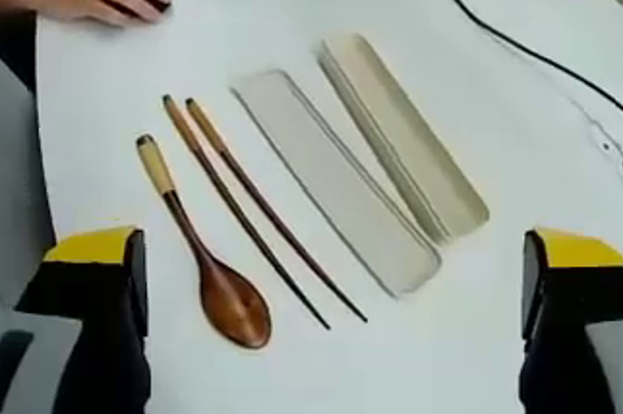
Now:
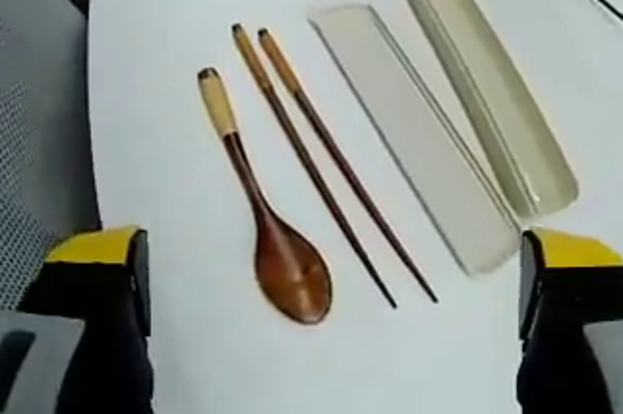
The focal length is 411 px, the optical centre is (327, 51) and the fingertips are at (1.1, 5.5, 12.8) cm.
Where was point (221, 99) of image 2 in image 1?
[158, 162]
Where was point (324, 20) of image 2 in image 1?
[243, 86]
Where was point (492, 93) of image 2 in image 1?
[399, 138]
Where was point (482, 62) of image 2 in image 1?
[388, 112]
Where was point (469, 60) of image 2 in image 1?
[375, 111]
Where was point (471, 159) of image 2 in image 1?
[384, 197]
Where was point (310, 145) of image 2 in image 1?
[239, 196]
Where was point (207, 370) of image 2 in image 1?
[174, 393]
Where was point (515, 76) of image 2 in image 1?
[420, 121]
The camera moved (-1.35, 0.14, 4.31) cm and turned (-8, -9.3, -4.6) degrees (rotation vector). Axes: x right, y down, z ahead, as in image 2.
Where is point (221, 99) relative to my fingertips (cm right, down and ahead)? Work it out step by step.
Match in image 1: (158, 162)
Lens distortion: too large to triangulate
Estimated depth ~ 26.8 cm
Right of the camera ~ -7.1 cm
Down from the camera ~ 3.2 cm
Offset = (right, down, depth) - fingertips = (-7.1, 3.2, 26.8) - (1.1, 5.5, 12.8) = (-8.2, -2.3, 14.0) cm
Between the fingers? no
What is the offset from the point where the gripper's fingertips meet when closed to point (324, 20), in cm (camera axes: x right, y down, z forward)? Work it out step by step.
Match in image 1: (243, 86)
Lens distortion: too large to triangulate
Estimated depth ~ 33.6 cm
Right of the camera = (x - centre x) * depth / focal length = (324 - 327) * 33.6 / 411 = -0.2 cm
Down from the camera = (y - centre y) * depth / focal length = (20 - 51) * 33.6 / 411 = -2.5 cm
Offset = (right, down, depth) - fingertips = (-0.2, -2.5, 33.6) - (1.1, 5.5, 12.8) = (-1.3, -8.0, 20.8) cm
Between the fingers? no
